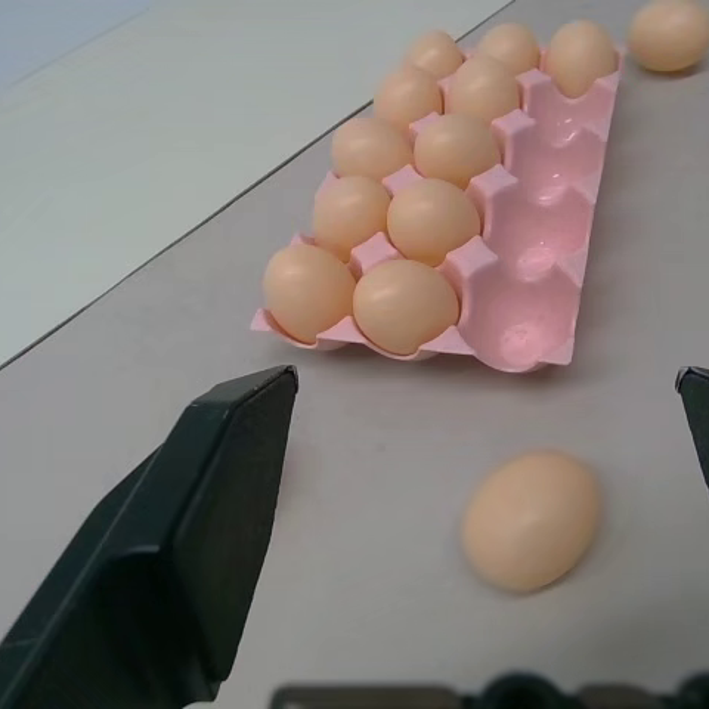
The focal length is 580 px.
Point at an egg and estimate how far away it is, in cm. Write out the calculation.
Position in the image: (532, 516)
Edge pixels: (490, 581), (572, 458)
Size in the image = √((572 − 490)² + (581 − 458)²) = 148 px
Actual size ≈ 4.5 cm
Distance from the camera = focal length × actual size ÷ size in the image = 580 × 4.5 ÷ 148 = 17.6 cm
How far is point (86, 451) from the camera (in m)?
0.257
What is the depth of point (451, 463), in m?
0.217
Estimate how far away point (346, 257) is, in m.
0.263
